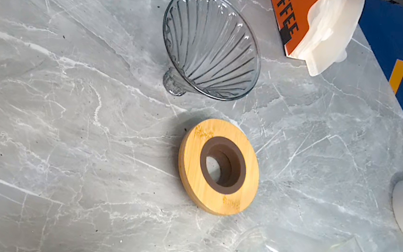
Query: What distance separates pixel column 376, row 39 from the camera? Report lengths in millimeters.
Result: 712 mm
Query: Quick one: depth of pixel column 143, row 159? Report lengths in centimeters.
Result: 33.2 cm
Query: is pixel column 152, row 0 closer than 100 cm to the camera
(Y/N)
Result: Y
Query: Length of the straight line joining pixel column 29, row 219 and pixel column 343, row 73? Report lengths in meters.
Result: 0.524 m
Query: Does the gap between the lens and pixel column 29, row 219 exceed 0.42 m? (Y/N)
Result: N
